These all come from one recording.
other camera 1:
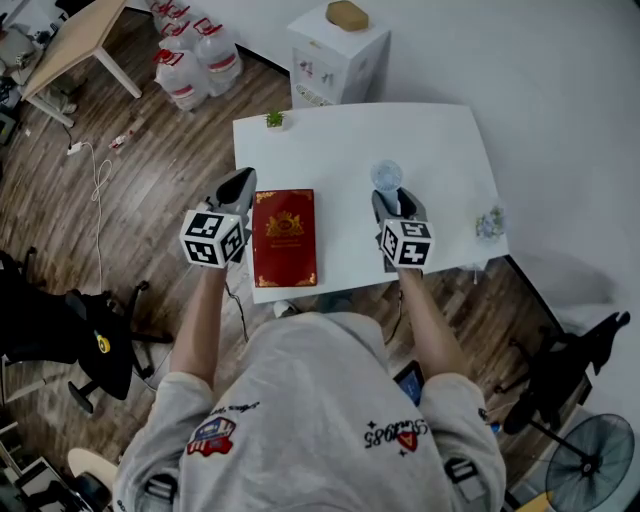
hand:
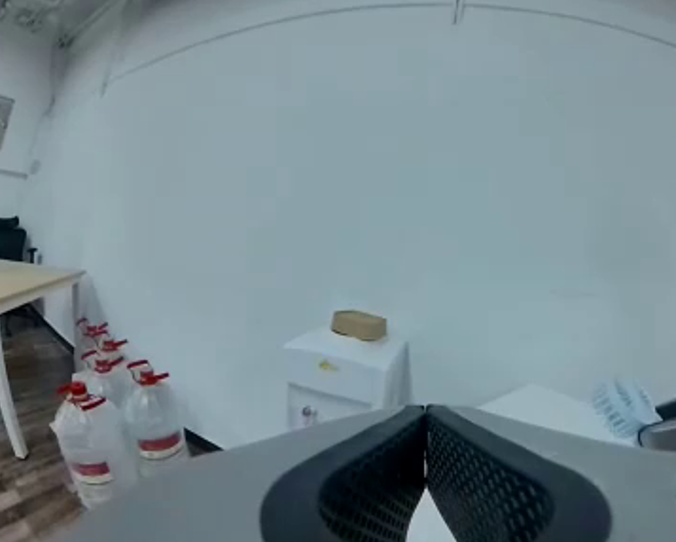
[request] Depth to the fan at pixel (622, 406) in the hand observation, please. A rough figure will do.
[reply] I'd estimate 175 mm.
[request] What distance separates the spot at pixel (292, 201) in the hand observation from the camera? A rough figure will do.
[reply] Maybe 1121 mm.
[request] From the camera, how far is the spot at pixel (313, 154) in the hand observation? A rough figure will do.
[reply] Around 1079 mm.
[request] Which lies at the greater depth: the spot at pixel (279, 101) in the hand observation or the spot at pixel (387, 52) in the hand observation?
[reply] The spot at pixel (279, 101) in the hand observation, it's more distant.
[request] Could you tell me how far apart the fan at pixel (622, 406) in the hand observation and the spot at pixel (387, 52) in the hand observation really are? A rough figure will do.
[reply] Just about 1266 mm.
